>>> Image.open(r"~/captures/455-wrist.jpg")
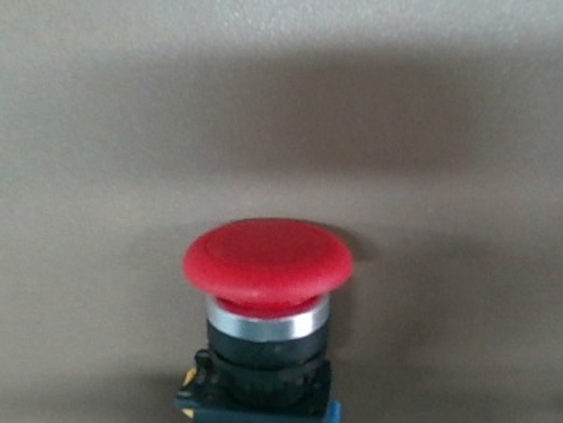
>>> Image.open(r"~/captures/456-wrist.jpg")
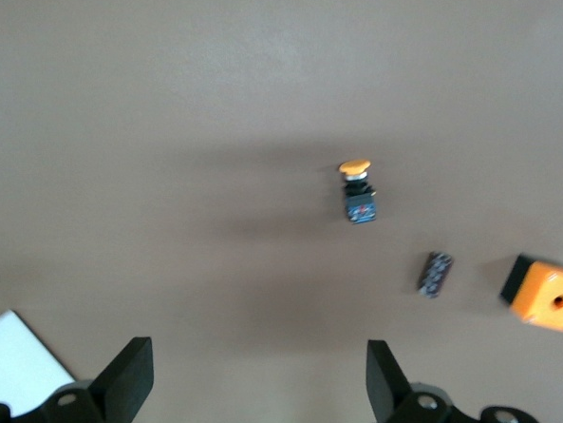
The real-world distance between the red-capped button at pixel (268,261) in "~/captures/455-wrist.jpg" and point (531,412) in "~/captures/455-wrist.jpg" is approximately 9 centimetres.
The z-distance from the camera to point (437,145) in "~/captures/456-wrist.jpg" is 49 centimetres.
